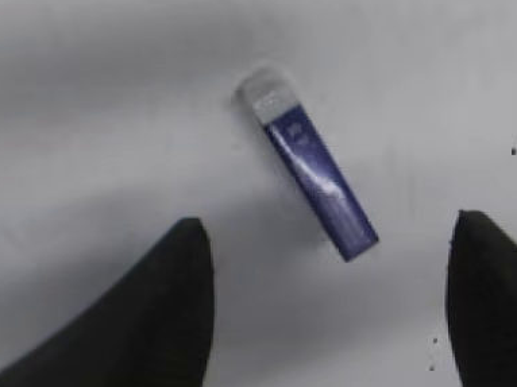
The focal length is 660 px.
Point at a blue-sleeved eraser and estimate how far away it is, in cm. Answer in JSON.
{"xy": [308, 166], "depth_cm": 16.2}
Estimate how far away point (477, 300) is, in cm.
10.3
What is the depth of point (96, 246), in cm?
16.7
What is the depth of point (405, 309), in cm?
19.9
